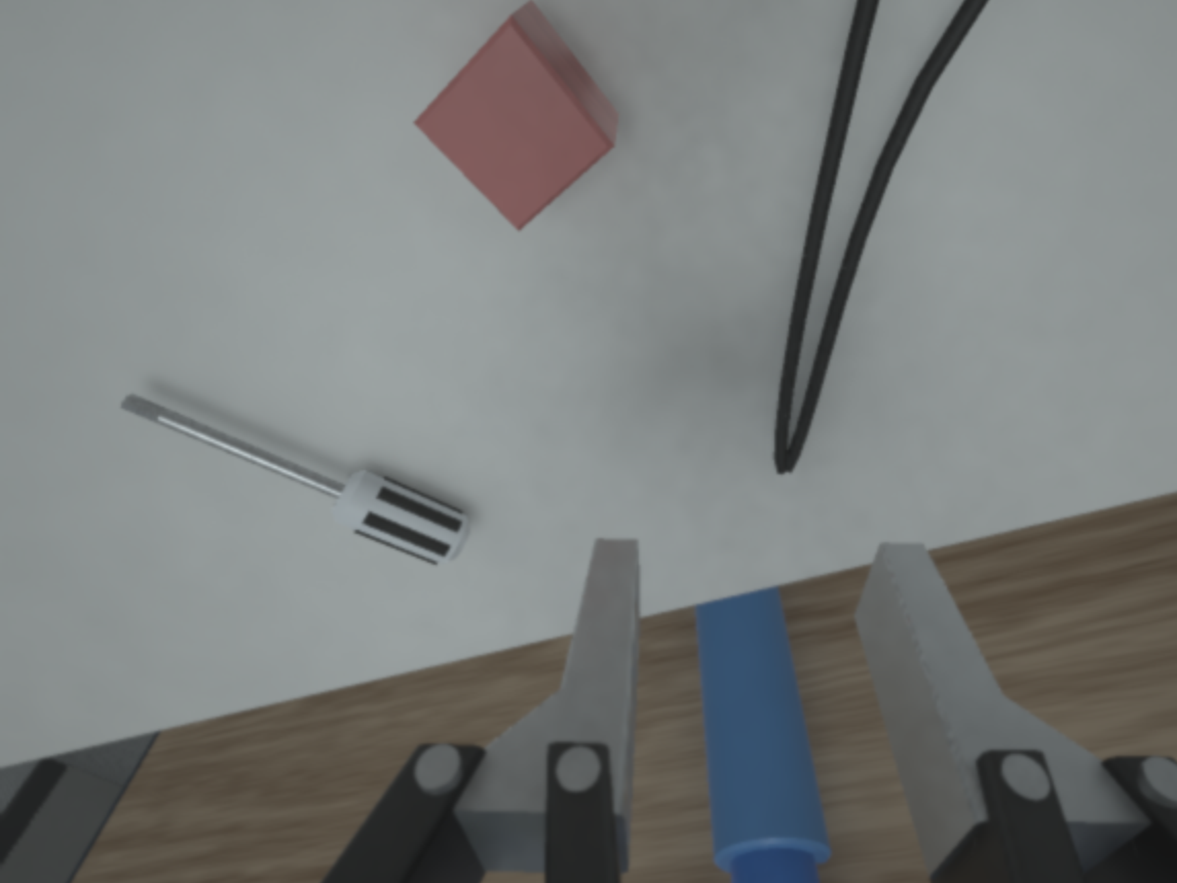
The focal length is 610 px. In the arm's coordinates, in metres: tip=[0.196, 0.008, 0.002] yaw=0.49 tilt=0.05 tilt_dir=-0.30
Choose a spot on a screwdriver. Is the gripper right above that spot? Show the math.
Screwdriver: at (358, 502)
Spot straight below the gripper: (705, 292)
Gap right in the picture ≈ -0.115 m
Gap up in the picture ≈ -0.068 m
Picture right, in the arm's axes = (cos(yaw), sin(yaw)) = (cos(0.49), sin(0.49)) = (0.882, 0.471)
Picture up, in the arm's axes = (-sin(yaw), cos(yaw)) = (-0.471, 0.882)
Move = gap right × picture right + gap up × picture up = -0.115 × (0.882, 0.471) + (-0.068) × (-0.471, 0.882) = (-0.069, -0.114) m
New position = tip + move = (0.196, 0.008) + (-0.069, -0.114) = (0.127, -0.106) m
Length of the move = √((-0.069)² + (-0.114)²) = 0.133 m
Lined up (within 0.02 m)? 0.133 ≥ 0.02, so no
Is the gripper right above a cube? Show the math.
Cube: at (522, 118)
Spot straight below the gripper: (705, 292)
Gap right in the picture ≈ -0.041 m
Gap up in the picture ≈ 0.053 m
Picture right, in the arm's axes = (cos(yaw), sin(yaw)) = (cos(0.49), sin(0.49)) = (0.882, 0.471)
Picture up, in the arm's axes = (-sin(yaw), cos(yaw)) = (-0.471, 0.882)
Move = gap right × picture right + gap up × picture up = -0.041 × (0.882, 0.471) + 0.053 × (-0.471, 0.882) = (-0.061, 0.027) m
New position = tip + move = (0.196, 0.008) + (-0.061, 0.027) = (0.135, 0.035) m
Length of the move = √((-0.061)² + 0.027²) = 0.067 m
Lined up (within 0.02 m)? 0.067 ≥ 0.02, so no
